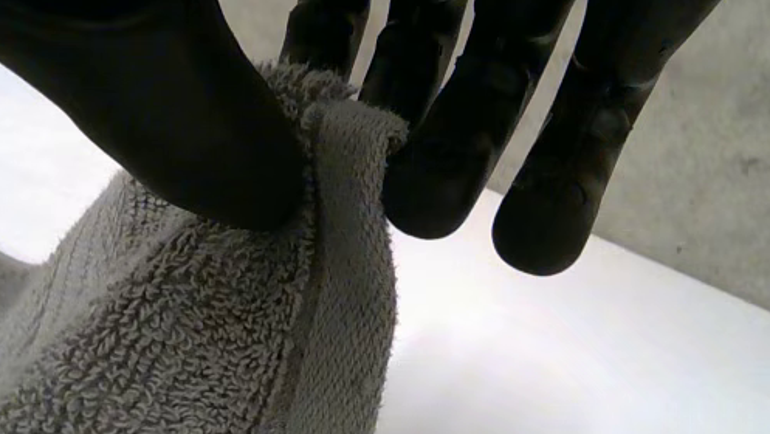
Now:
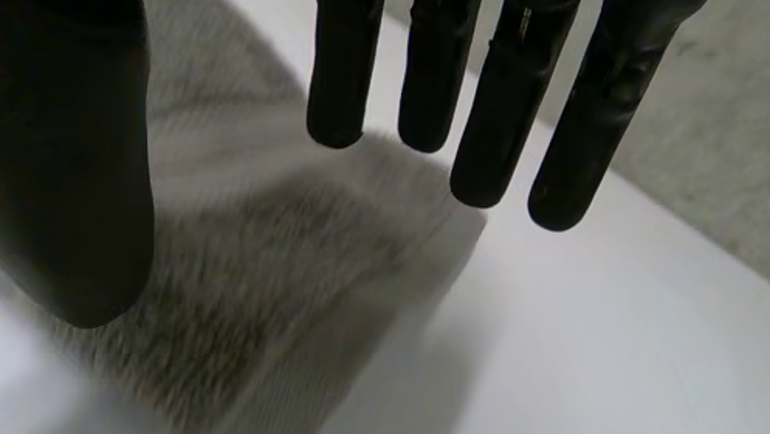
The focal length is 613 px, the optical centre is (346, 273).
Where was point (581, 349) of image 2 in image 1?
out of view
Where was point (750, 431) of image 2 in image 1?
out of view
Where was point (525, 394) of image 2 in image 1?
out of view
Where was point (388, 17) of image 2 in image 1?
hidden
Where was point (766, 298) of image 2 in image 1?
out of view
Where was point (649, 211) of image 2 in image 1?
[753, 321]
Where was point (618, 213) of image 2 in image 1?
[721, 332]
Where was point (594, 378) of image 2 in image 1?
out of view
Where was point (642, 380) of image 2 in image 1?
out of view
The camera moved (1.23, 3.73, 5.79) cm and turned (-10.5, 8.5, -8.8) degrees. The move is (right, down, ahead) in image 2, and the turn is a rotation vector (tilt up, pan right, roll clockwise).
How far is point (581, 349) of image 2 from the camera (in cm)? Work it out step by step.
In image 1: out of view, so can't triangulate
Depth by eye ≈ 25.9 cm
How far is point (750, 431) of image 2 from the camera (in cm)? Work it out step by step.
In image 1: out of view, so can't triangulate
Depth by eye ≈ 27.7 cm
